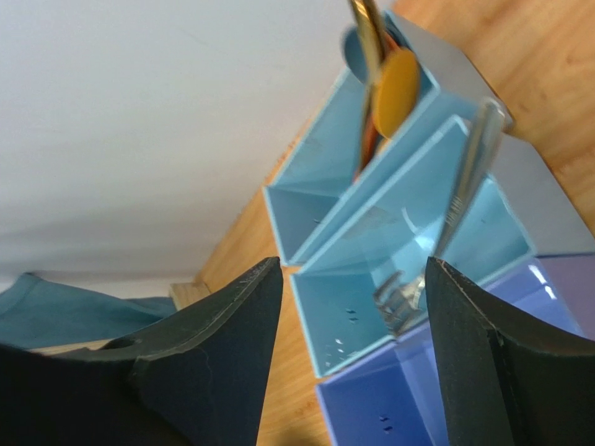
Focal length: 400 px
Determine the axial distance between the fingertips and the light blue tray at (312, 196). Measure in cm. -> 15.5cm.
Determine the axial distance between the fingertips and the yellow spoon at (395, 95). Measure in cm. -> 9.2cm.
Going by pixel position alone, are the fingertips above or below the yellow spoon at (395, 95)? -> The fingertips appear below the yellow spoon at (395, 95) in the 2D image.
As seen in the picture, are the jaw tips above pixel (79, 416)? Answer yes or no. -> Yes.
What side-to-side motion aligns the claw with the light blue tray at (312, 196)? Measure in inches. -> Around 1.4in to the left.
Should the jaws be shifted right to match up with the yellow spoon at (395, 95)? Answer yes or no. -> yes
